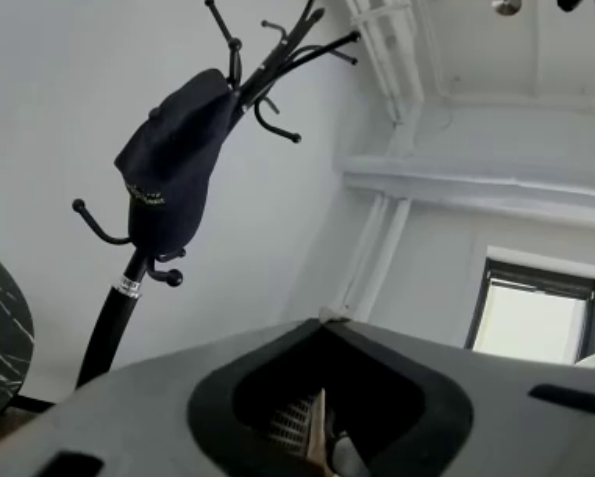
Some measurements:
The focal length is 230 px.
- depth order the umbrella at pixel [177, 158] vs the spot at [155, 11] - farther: the spot at [155, 11]
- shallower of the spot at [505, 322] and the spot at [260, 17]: the spot at [260, 17]
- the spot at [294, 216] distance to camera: 1.5m
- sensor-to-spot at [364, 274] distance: 1.6m
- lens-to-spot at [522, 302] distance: 1.2m
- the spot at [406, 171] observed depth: 1.4m
